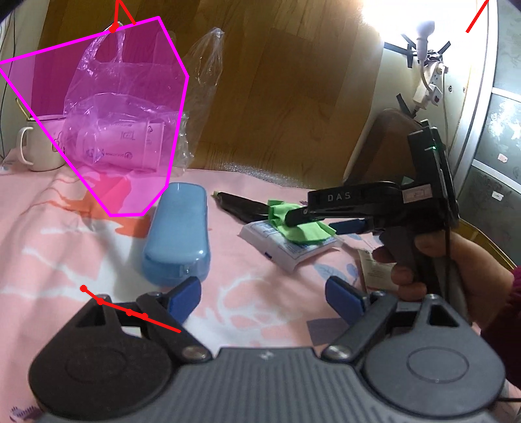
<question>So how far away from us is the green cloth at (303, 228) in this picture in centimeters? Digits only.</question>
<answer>27.6</answer>
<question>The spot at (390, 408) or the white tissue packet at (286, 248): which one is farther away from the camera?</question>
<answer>white tissue packet at (286, 248)</answer>
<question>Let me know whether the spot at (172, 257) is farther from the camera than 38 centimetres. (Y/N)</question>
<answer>N</answer>
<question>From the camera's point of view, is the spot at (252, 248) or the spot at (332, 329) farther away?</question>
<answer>spot at (252, 248)</answer>
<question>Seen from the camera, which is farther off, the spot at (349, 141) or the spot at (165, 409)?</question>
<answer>spot at (349, 141)</answer>
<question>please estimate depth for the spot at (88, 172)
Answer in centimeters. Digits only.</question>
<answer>29.2</answer>
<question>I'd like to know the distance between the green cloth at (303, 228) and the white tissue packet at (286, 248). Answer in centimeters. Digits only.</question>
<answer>4.2</answer>
